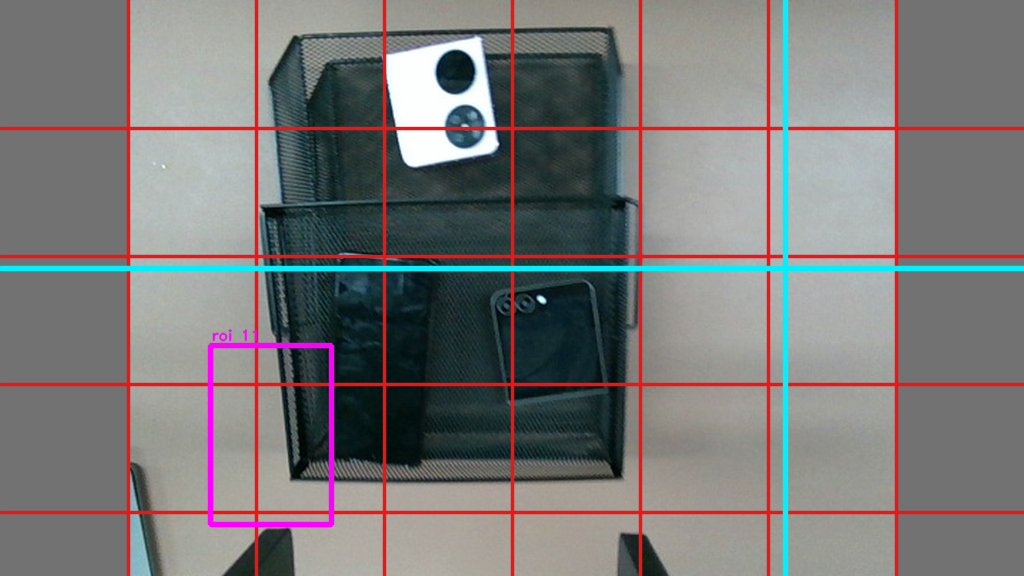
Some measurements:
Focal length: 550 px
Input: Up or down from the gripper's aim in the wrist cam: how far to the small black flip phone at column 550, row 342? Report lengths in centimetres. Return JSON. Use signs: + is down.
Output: {"down_cm": -3.5}
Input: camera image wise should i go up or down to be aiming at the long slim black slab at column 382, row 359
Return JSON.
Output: {"result": "up"}
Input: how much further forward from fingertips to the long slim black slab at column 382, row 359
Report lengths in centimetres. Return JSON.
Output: {"result_cm": 23.8}
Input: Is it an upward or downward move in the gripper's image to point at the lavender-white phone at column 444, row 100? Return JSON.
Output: {"result": "up"}
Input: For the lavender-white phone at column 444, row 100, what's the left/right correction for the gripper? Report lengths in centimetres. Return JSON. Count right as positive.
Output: {"right_cm": -2.7}
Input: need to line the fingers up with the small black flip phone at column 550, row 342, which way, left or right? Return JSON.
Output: {"result": "right"}
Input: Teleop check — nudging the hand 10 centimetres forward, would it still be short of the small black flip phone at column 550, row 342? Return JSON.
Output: {"result": true}
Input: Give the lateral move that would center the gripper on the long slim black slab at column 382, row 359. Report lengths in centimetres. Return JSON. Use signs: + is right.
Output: {"right_cm": -6.9}
